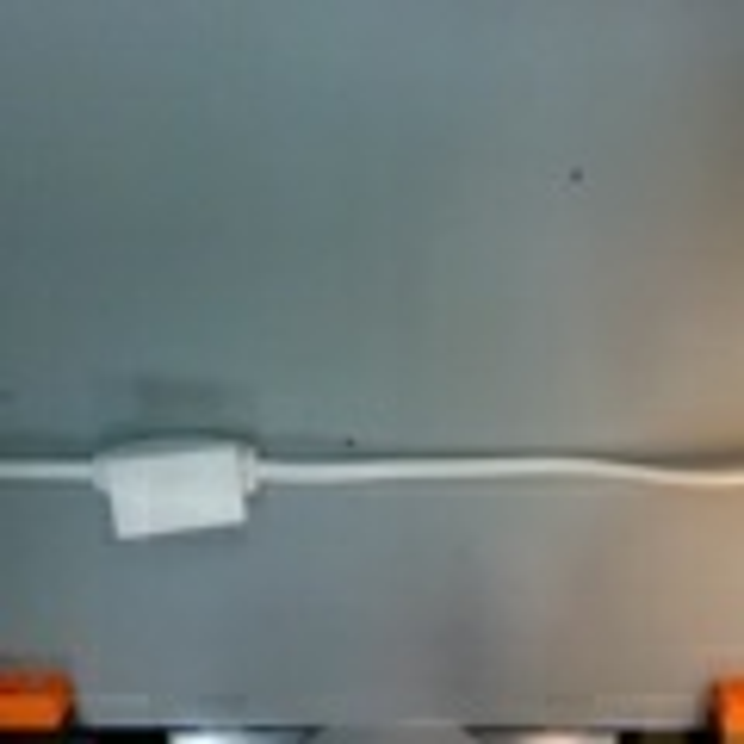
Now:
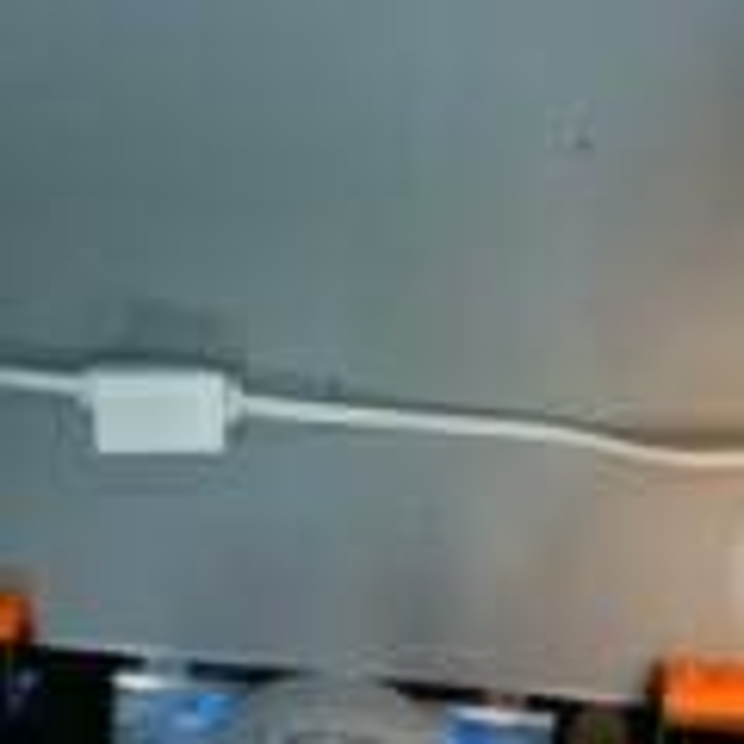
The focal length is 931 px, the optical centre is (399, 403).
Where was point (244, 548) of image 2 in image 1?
[277, 612]
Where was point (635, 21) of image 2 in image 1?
[609, 47]
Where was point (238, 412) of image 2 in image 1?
[255, 481]
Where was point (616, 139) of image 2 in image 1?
[605, 166]
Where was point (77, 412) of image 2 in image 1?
[95, 496]
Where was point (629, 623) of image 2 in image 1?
[676, 648]
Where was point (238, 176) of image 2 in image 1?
[228, 247]
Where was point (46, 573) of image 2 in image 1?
[85, 656]
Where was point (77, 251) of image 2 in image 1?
[77, 339]
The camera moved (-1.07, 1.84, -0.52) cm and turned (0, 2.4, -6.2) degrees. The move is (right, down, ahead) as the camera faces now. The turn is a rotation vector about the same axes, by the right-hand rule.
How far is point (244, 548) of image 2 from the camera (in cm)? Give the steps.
Match in image 1: (277, 612)
Lens distortion: small
Corrected for the turn = (277, 612) rotated by (0, -2.4, 6.2) degrees = (215, 597)
Disparity in y = 597 - 548 = 49 px
Pixels from centre = 597 - 403 = 194 px
Depth = (focal length * move down - pixels from centre * move ahead) / disparity = (931 * 1.84 - 194 * (-0.52)) / 49 = (1713.04 - (-100.88)) / 49 = 1813.92 / 49 = 37.0 cm
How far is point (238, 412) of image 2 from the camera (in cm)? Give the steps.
Match in image 1: (255, 481)
Lens distortion: small
Corrected for the turn = (255, 481) rotated by (0, -2.4, 6.2) degrees = (207, 463)
Disparity in y = 463 - 412 = 51 px
Pixels from centre = 463 - 403 = 60 px
Depth = (focal length * move down - pixels from centre * move ahead) / disparity = (931 * 1.84 - 60 * (-0.52)) / 51 = (1713.04 - (-31.2)) / 51 = 1744.24 / 51 = 34.2 cm
